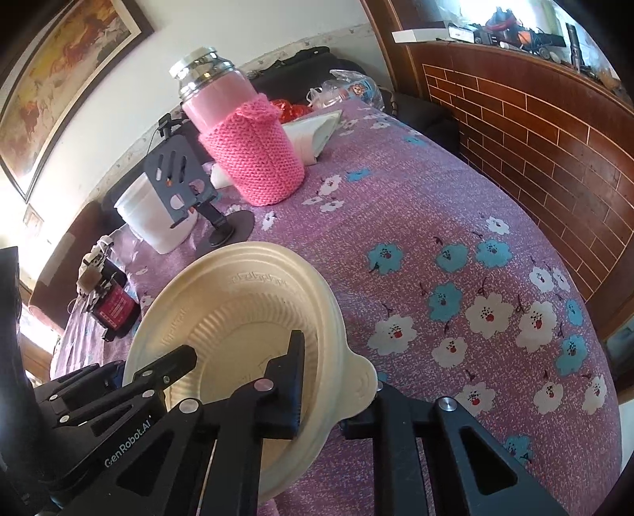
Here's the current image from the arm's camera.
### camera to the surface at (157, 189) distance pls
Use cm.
Looks like 20.3cm.

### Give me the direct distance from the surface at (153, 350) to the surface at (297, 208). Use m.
Looks like 0.174m.

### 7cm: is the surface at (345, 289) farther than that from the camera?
yep

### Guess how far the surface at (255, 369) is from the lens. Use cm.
About 14.0cm from the camera.

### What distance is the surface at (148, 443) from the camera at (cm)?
Roughly 4.6cm.

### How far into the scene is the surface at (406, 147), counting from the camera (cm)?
Maybe 21.2cm.

